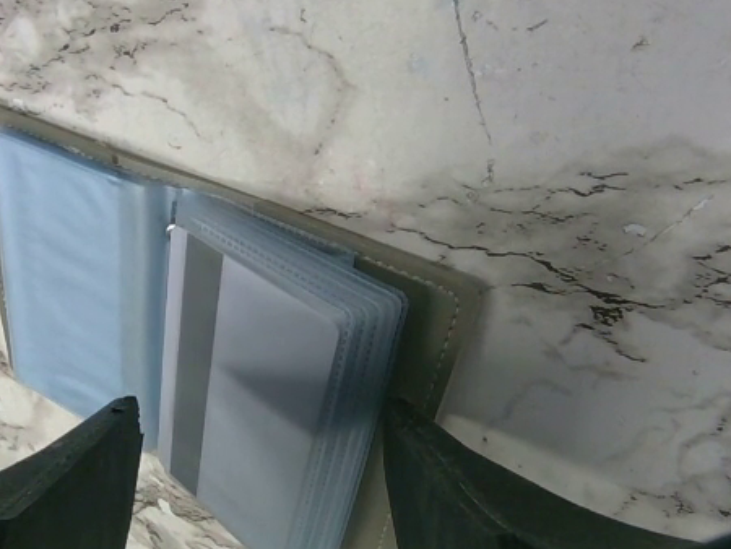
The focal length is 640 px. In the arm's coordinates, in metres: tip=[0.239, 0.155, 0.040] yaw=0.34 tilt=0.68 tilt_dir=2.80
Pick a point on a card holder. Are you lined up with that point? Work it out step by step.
Card holder: at (72, 242)
Going straight down, the gripper lands at: (272, 401)
Offset right in the image ≈ -0.074 m
Offset up in the image ≈ 0.026 m
Image right, in the arm's axes = (cos(yaw), sin(yaw)) = (cos(0.34), sin(0.34)) = (0.943, 0.333)
Image up, in the arm's axes = (-sin(yaw), cos(yaw)) = (-0.333, 0.943)
Move = offset right · image right + offset up · image up = -0.074 · (0.943, 0.333) + 0.026 · (-0.333, 0.943) = (-0.078, 0.000) m
Goal = tip + move = (0.239, 0.155) + (-0.078, 0.000) = (0.161, 0.155) m
Length of the move = √((-0.078)² + 0.000²) = 0.078 m
Lined up (within 0.02 m)? 0.078 ≥ 0.02, so no
